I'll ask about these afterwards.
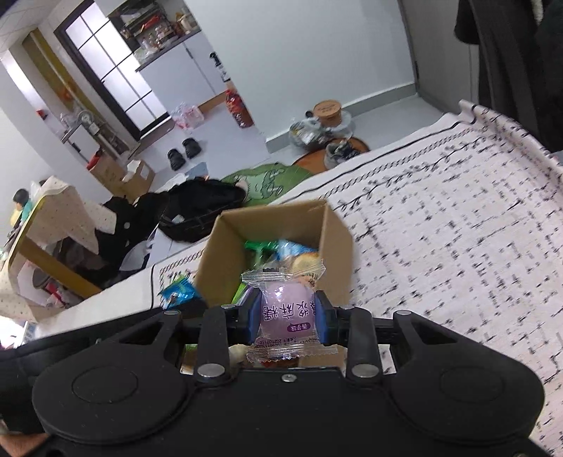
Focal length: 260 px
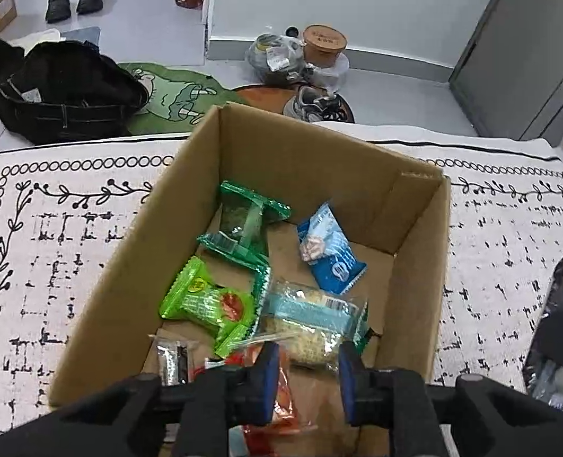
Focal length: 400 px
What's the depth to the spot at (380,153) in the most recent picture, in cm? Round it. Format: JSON {"value_cm": 23}
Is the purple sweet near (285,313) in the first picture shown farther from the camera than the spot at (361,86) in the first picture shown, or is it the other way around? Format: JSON {"value": "spot at (361,86) in the first picture shown"}
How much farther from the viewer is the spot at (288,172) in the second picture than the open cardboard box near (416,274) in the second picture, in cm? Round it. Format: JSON {"value_cm": 4}
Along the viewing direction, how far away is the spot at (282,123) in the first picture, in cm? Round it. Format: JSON {"value_cm": 131}
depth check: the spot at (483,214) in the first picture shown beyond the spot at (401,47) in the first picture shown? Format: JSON {"value": false}
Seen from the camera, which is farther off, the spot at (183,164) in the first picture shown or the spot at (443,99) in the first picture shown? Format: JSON {"value": "spot at (183,164) in the first picture shown"}
